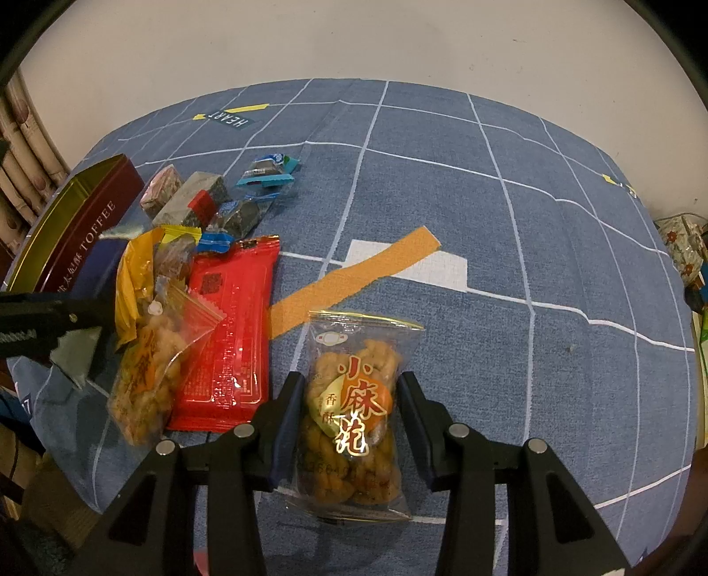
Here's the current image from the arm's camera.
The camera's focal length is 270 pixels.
Input: I want to know how far the spot at <361, 461> is from the camera. I need it in inches. A rough figure will do. Answer in a sentence.
Output: The distance from the camera to the spot at <361, 461> is 4 inches.
Input: Can you tell if the spot at <521, 288> is closer to the camera than the spot at <361, 404>?
Output: no
Input: Quick one: the spot at <367, 515> or the spot at <137, 206>, which is farther out from the camera? Answer in a sentence.
Output: Looking at the spot at <137, 206> and the spot at <367, 515>, the one further back is the spot at <137, 206>.
Input: When you look at this picture and think about how far things are from the camera, which would you say is nearer, the spot at <445, 133> or the spot at <576, 269>? Answer in a sentence.
Output: Comparing the spot at <445, 133> with the spot at <576, 269>, the nearer to the camera is the spot at <576, 269>.
